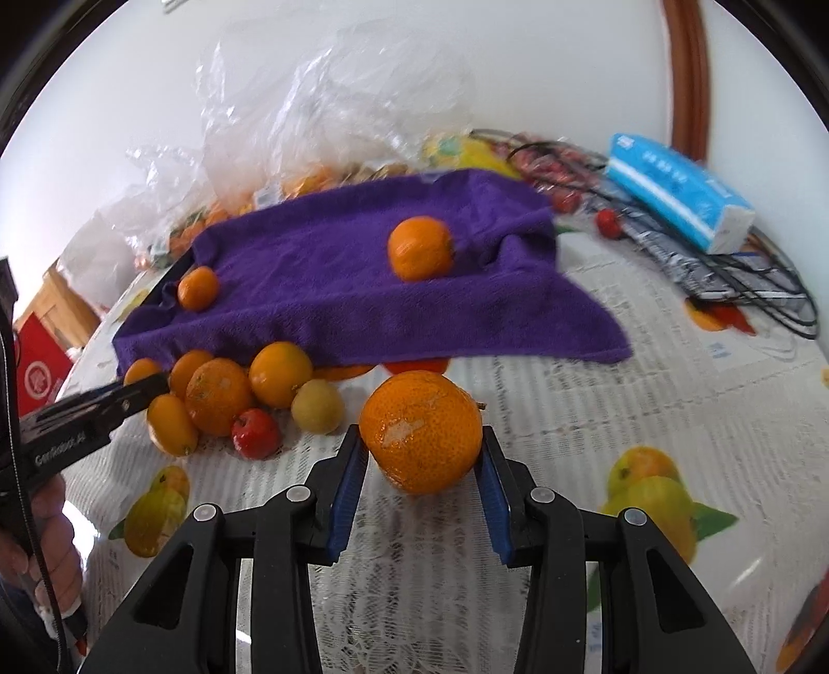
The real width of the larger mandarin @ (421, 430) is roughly 3.7 centimeters.
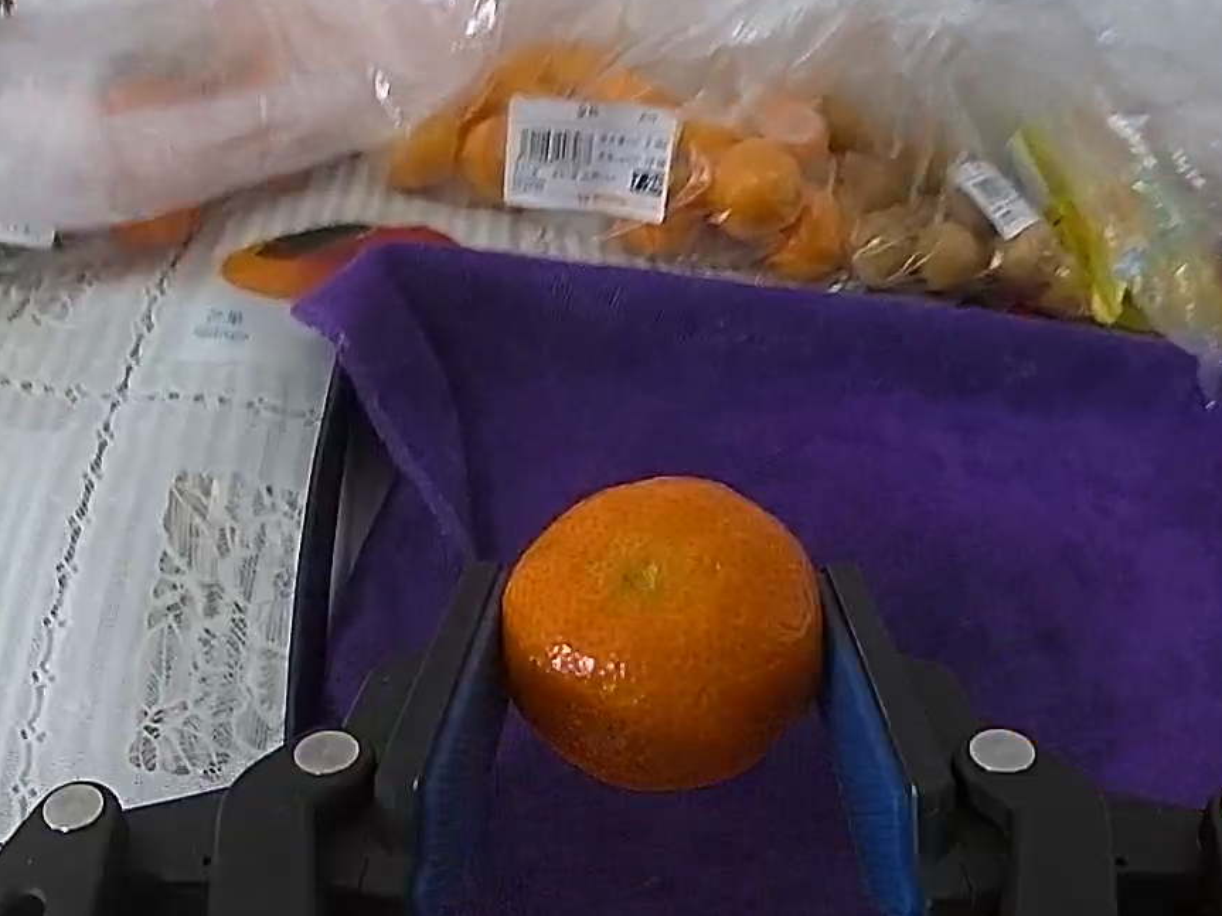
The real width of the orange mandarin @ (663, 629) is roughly 3.9 centimeters.
